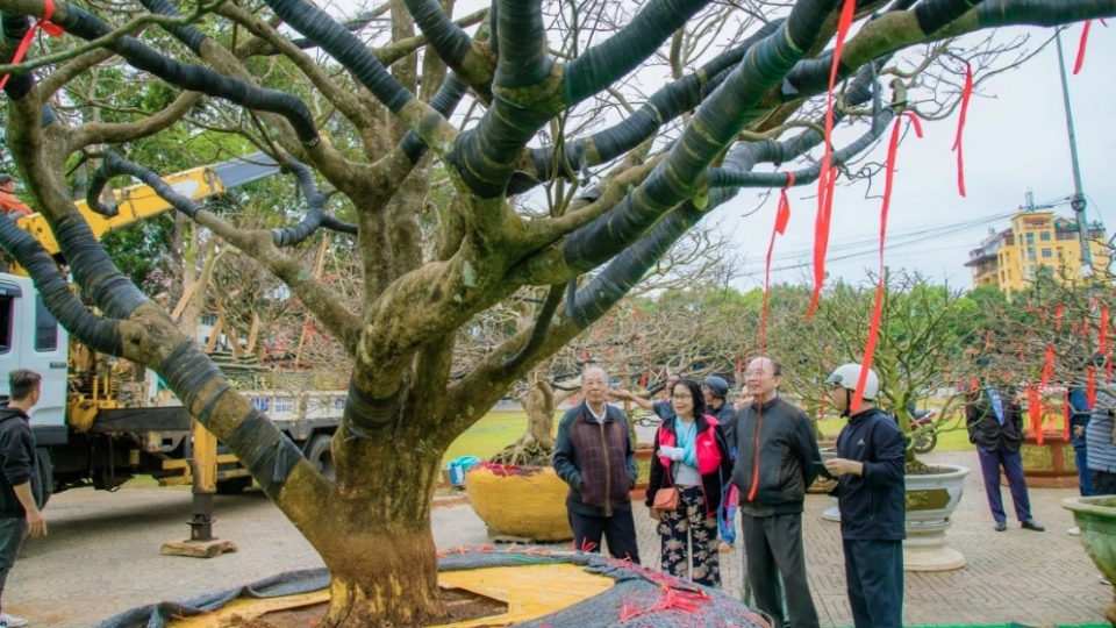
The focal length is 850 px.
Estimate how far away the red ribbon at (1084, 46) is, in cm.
223.6
